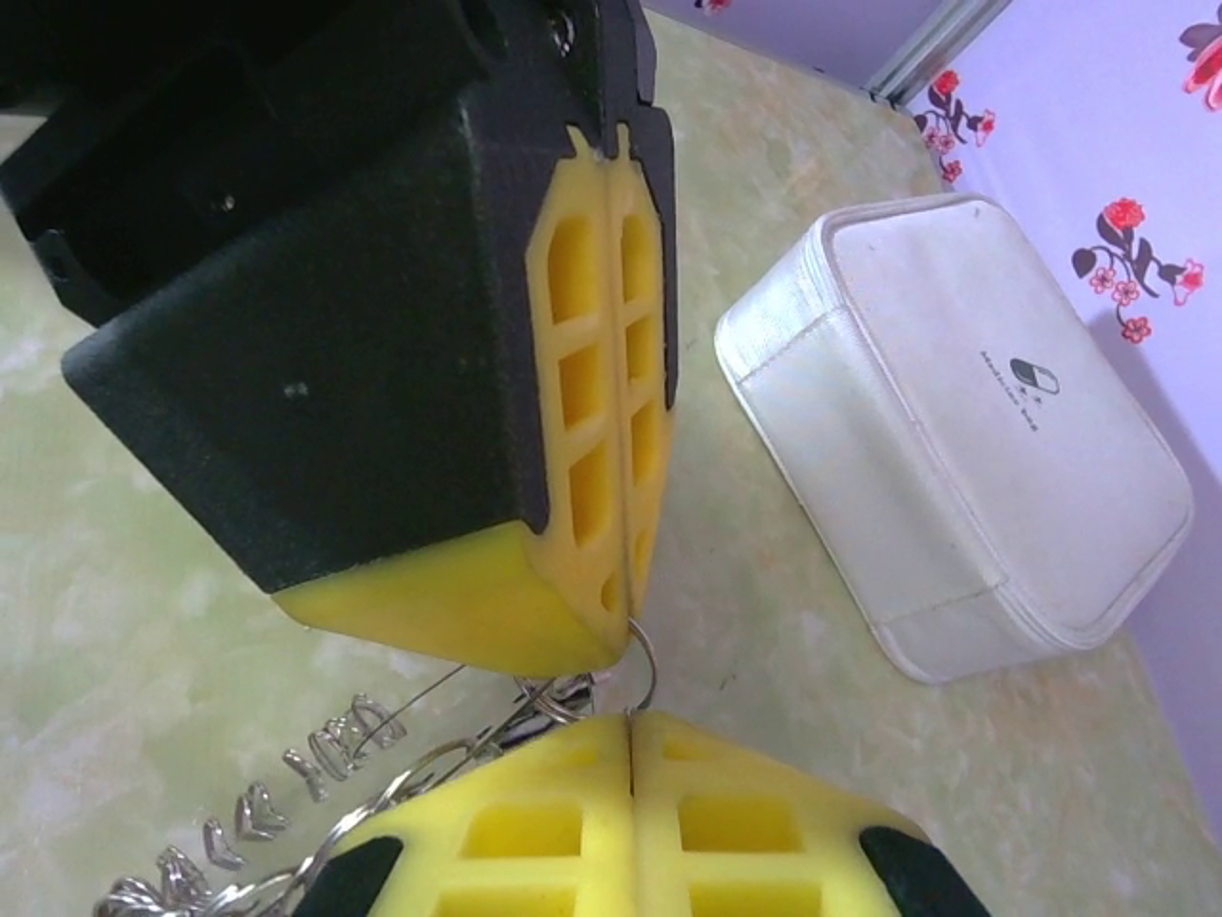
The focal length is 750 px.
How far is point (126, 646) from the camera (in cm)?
24.6
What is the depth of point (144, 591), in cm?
25.5
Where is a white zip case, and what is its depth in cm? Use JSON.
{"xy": [974, 440], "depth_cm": 37.4}
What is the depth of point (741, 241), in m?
0.503
